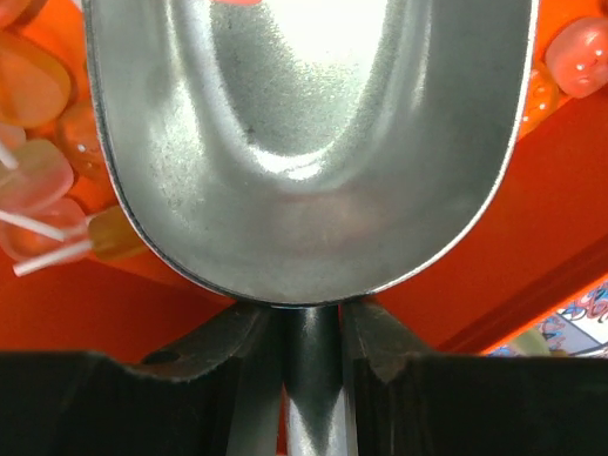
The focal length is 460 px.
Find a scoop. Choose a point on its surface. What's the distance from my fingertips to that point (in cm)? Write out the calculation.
Where the fingertips would meet: pixel (314, 274), depth: about 14.9 cm
Scoop: pixel (306, 142), depth: about 12.6 cm
Forward = object depth - fingertip depth = 12.6 - 14.9 = -2.3 cm
Right of the fingertips: about -0.1 cm
Down from the fingertips: about -3.9 cm
Distance = sqrt(forward^2 + right^2 + down^2) = sqrt((-2.3)^2 + (-0.1)^2 + (-3.9)^2) = 4.5 cm
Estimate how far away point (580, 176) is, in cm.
13.7
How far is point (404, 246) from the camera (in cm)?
11.3
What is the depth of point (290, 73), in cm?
12.0
